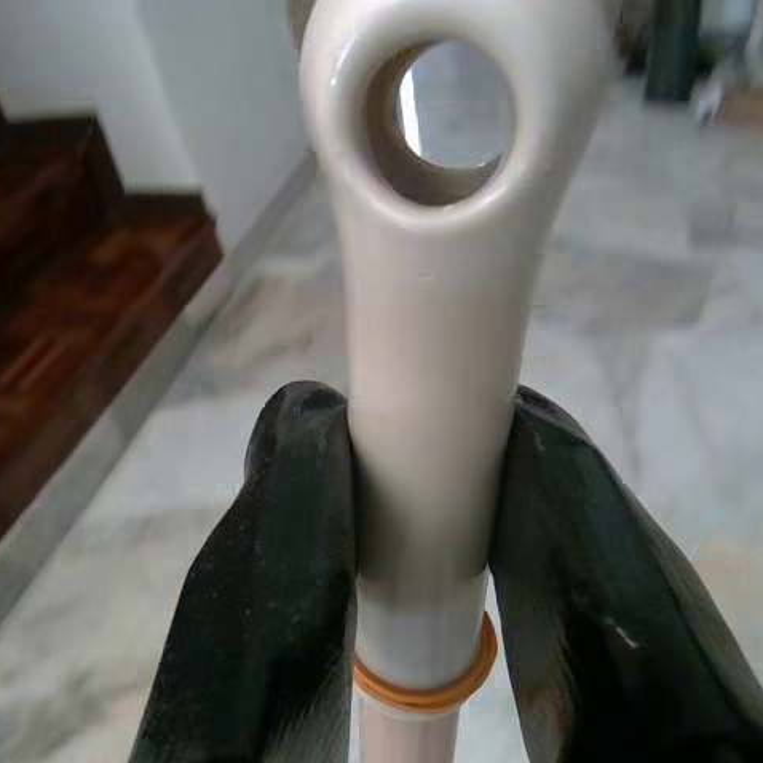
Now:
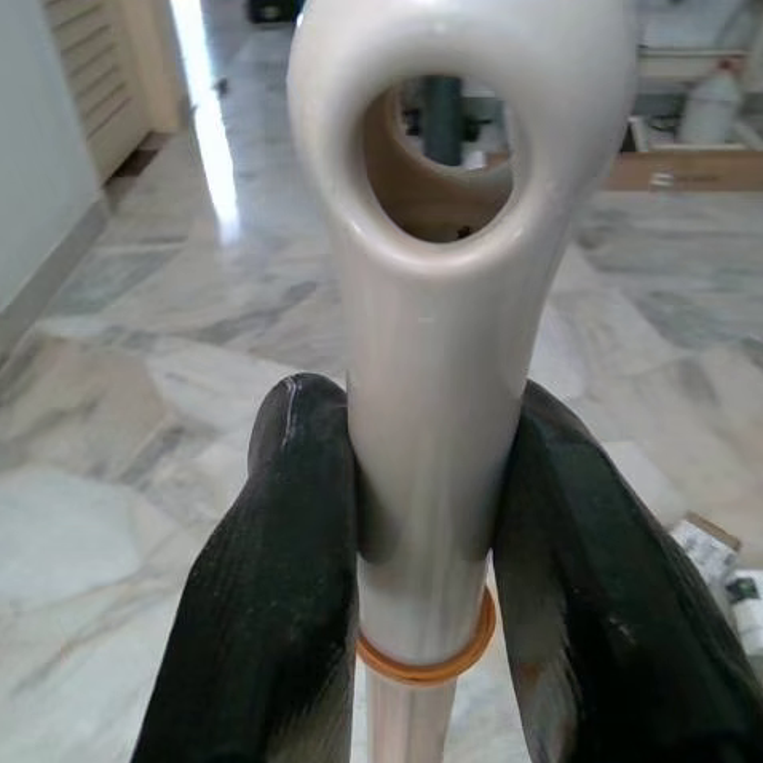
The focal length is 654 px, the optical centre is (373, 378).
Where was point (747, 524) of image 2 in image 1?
out of view
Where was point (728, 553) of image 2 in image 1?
out of view
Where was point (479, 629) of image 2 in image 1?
on the gripper
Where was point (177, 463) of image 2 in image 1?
hidden
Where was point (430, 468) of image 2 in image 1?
moved
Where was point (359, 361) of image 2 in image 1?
moved
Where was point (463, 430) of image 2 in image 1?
moved
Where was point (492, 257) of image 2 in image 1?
moved
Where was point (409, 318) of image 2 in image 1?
moved
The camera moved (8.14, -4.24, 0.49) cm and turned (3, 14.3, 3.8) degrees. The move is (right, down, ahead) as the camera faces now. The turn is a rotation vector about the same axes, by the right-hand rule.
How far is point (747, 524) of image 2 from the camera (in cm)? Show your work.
Match in image 1: out of view, so can't triangulate
Estimated depth ≈ 101.8 cm
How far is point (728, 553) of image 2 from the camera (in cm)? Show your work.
Match in image 1: out of view, so can't triangulate
Estimated depth ≈ 93.3 cm
